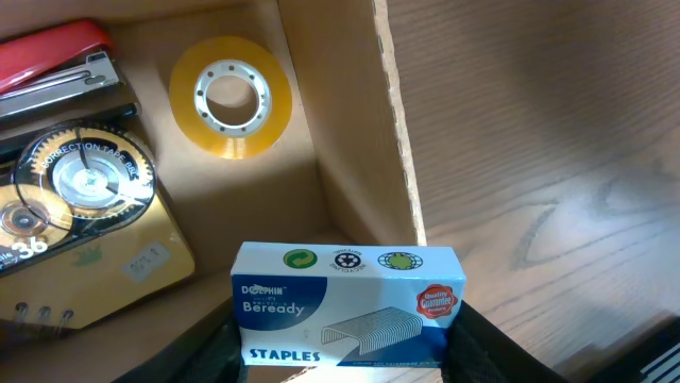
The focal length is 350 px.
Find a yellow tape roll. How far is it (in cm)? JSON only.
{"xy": [223, 56], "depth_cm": 15.7}
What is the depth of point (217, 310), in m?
0.081
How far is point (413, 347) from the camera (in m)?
0.081
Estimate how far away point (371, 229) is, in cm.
14.9
